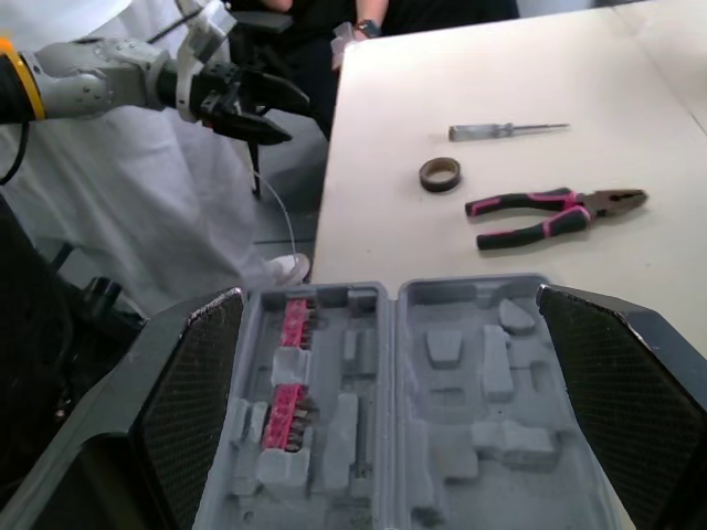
1. For the spot at pixel 363,305 and the spot at pixel 399,214, which is farther from the camera?
the spot at pixel 399,214
2. What is the direct line distance between the spot at pixel 602,214 and the spot at pixel 598,420?
~35.3 centimetres
3. Can you tell how far the spot at pixel 602,214 is from the camera?
~37.7 centimetres
4. Which object has the greater depth, the spot at pixel 210,25 or the spot at pixel 598,420?
the spot at pixel 210,25
5. What's the depth of the spot at pixel 309,285 in this frame?
~36.8 centimetres
6. For this image, determine the depth of the spot at pixel 666,220.
~36.9 centimetres
7. how far the spot at pixel 363,305 from the spot at pixel 399,214
~11.8 centimetres
8. Tell me how far it is between the spot at pixel 309,285 and the spot at pixel 210,25.
~24.7 centimetres
